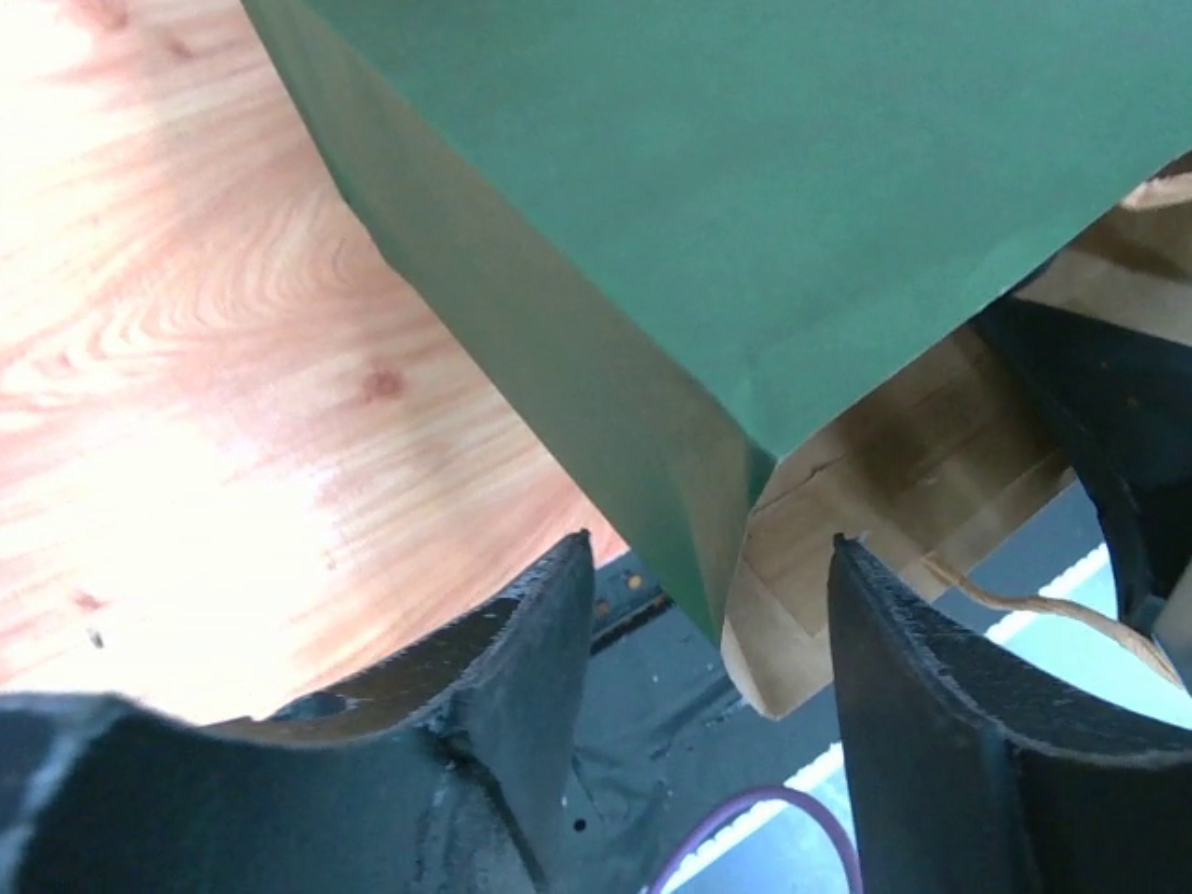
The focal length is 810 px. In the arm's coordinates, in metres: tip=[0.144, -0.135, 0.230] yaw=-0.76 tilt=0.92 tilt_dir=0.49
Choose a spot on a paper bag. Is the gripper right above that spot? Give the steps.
Paper bag: pixel (859, 157)
Where the gripper would land: (513, 475)
Error right in the image: about 0.002 m
Error up in the image: about 0.059 m
Image right, in the arm's axes = (cos(yaw), sin(yaw)) = (cos(-0.76), sin(-0.76)) = (0.725, -0.689)
Image up, in the arm's axes = (-sin(yaw), cos(yaw)) = (0.689, 0.725)
Move = error right * image right + error up * image up = 0.002 * (0.725, -0.689) + 0.059 * (0.689, 0.725) = (0.042, 0.041) m
New position = tip + move = (0.144, -0.135) + (0.042, 0.041) = (0.186, -0.094) m
Length of the move = sqrt(0.042^2 + 0.041^2) = 0.059 m
Lined up (within 0.02 m)? 0.059 >= 0.02, so no
